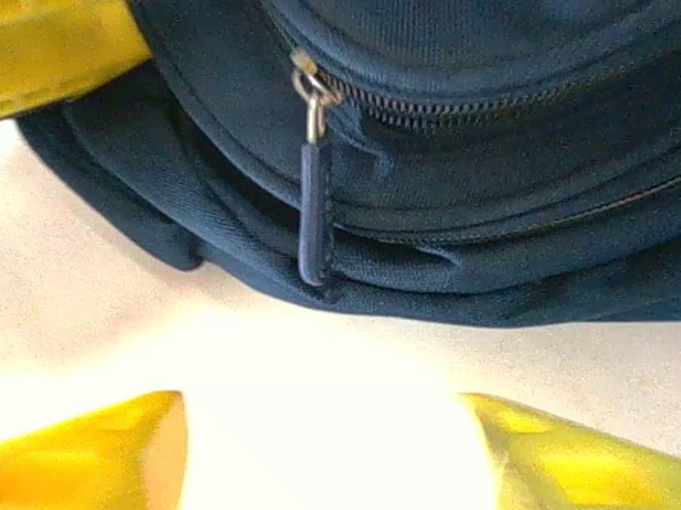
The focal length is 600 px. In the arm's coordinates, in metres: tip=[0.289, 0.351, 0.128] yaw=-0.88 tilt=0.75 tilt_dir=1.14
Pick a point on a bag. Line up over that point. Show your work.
Bag: pixel (515, 25)
Where the gripper would land: (449, 371)
Gap right in the image ~ 0.033 m
Gap up in the image ~ 0.068 m
Image right, in the arm's axes = (cos(yaw), sin(yaw)) = (cos(-0.88), sin(-0.88)) = (0.637, -0.771)
Image up, in the arm's axes = (-sin(yaw), cos(yaw)) = (0.771, 0.637)
Move = gap right * image right + gap up * image up = 0.033 * (0.637, -0.771) + 0.068 * (0.771, 0.637) = (0.073, 0.018) m
Target = tip + move = (0.289, 0.351) + (0.073, 0.018) = (0.362, 0.369) m
Distance to move = sqrt(0.073**2 + 0.018**2) = 0.075 m
Lined up before the move (within 0.02 m)? 0.075 >= 0.02, so no
